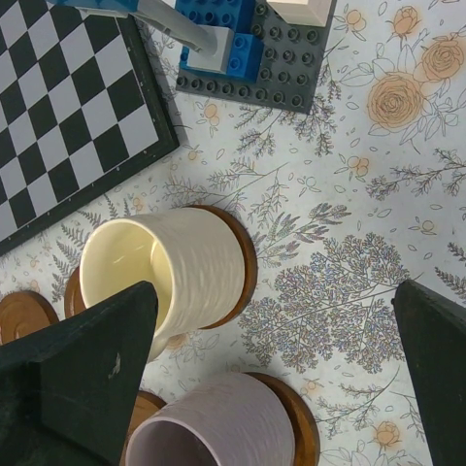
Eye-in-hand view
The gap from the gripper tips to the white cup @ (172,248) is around 15 cm.
